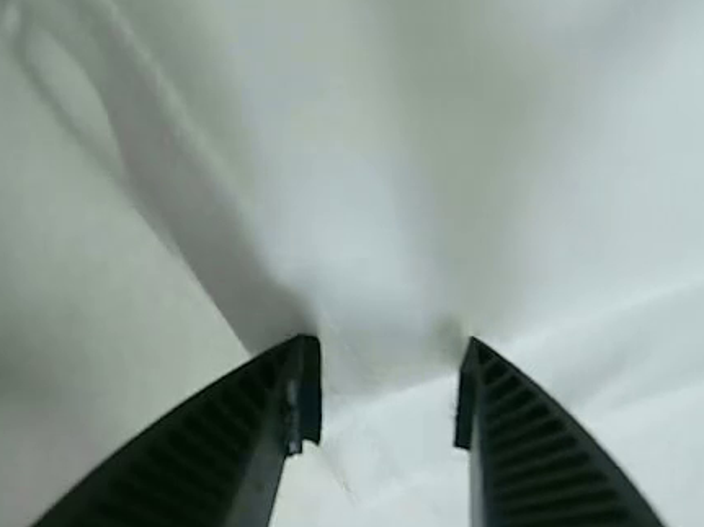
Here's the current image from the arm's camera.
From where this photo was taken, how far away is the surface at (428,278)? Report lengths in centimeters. Somewhere near 13.8cm.
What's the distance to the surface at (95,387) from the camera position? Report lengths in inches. It's 6.0in away.
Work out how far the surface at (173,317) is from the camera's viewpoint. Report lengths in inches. Looks like 5.7in.
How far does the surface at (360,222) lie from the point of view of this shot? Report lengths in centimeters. Looks like 13.4cm.
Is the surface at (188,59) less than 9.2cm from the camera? no
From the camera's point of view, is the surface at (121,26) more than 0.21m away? no
